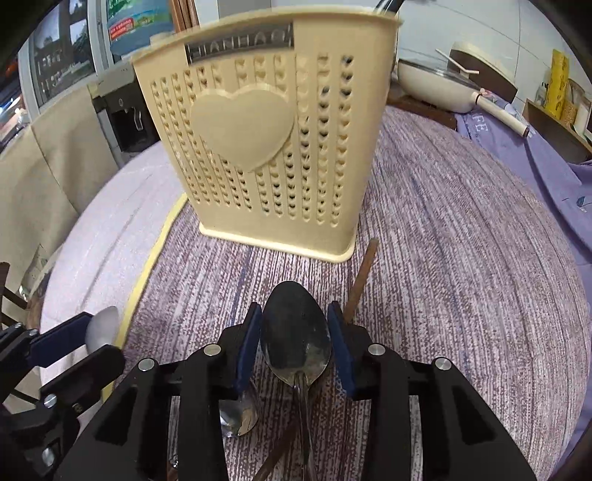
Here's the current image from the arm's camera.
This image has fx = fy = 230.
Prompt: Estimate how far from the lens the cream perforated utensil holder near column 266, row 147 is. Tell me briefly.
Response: Close to 4.2 inches.

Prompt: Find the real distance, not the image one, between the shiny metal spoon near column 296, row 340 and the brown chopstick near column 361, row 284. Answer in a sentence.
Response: That's roughly 2.7 inches.

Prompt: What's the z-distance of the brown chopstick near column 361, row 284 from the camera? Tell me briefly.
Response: 6.1 inches or so.

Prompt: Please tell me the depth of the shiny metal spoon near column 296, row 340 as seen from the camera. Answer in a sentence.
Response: The camera is 4.3 inches from the shiny metal spoon near column 296, row 340.

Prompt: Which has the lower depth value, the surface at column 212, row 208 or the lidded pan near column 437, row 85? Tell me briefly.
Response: The surface at column 212, row 208.

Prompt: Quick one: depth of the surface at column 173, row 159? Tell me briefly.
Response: Estimated at 5.1 inches.

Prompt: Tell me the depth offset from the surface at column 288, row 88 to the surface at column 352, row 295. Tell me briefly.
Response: 2.8 inches behind.

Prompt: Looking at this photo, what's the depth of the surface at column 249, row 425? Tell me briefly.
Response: Looks like 3.6 inches.

